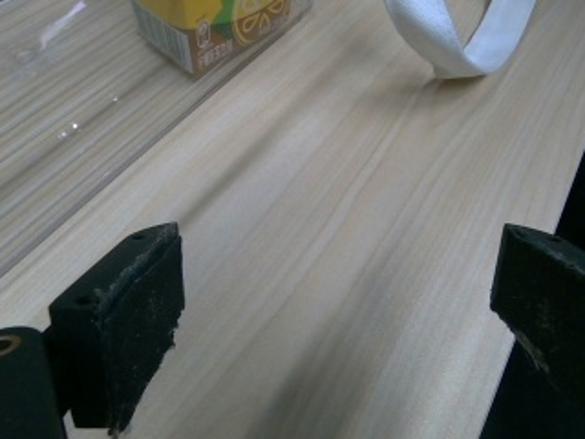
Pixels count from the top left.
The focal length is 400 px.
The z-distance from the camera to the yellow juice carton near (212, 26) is 0.180 m.
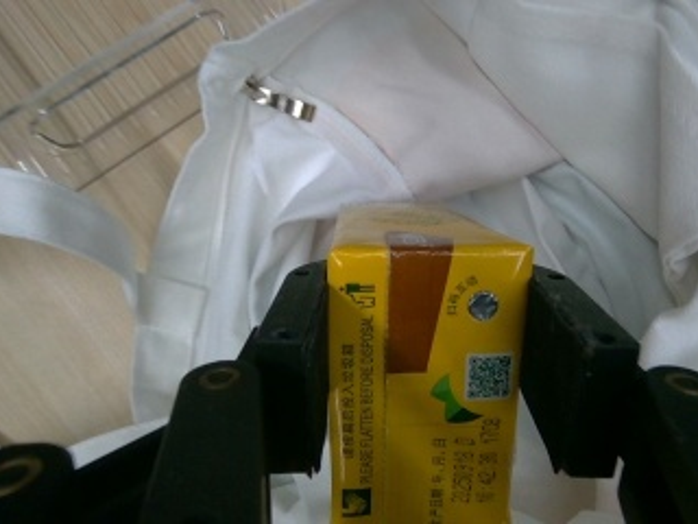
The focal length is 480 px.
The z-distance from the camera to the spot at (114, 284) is 0.241 m.
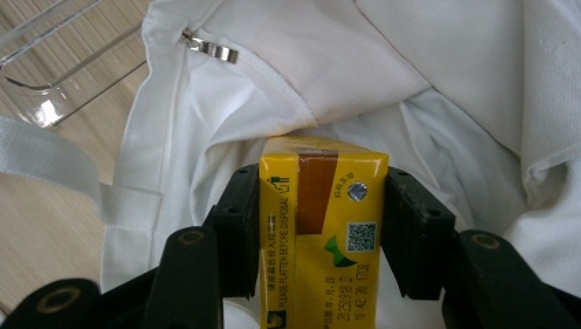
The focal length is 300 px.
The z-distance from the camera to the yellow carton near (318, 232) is 0.082 m.
